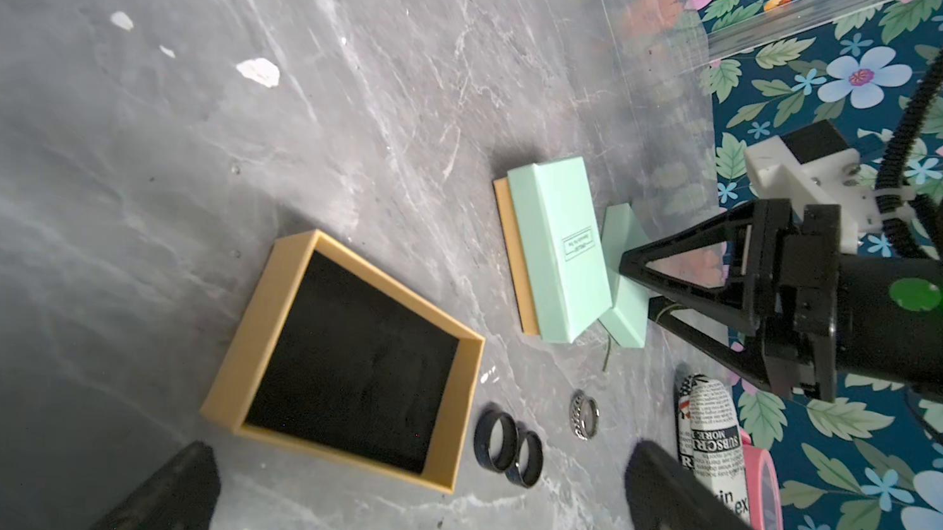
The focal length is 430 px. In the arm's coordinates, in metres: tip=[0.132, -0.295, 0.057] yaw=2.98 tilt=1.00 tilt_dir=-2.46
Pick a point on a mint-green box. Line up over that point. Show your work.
Mint-green box: pixel (549, 187)
Where the gripper would land: (331, 432)
Gap right in the picture ≈ 0.099 m
Gap up in the picture ≈ 0.086 m
Picture right, in the arm's axes = (cos(yaw), sin(yaw)) = (cos(2.98), sin(2.98)) = (-0.987, 0.161)
Picture up, in the arm's axes = (-sin(yaw), cos(yaw)) = (-0.161, -0.987)
Move = gap right · picture right + gap up · picture up = 0.099 · (-0.987, 0.161) + 0.086 · (-0.161, -0.987) = (-0.112, -0.069) m
New position = tip + move = (0.132, -0.295) + (-0.112, -0.069) = (0.020, -0.364) m
Distance to move = √((-0.112)² + (-0.069)²) = 0.132 m
Lined up to begin with (within 0.02 m)? 0.132 ≥ 0.02, so no
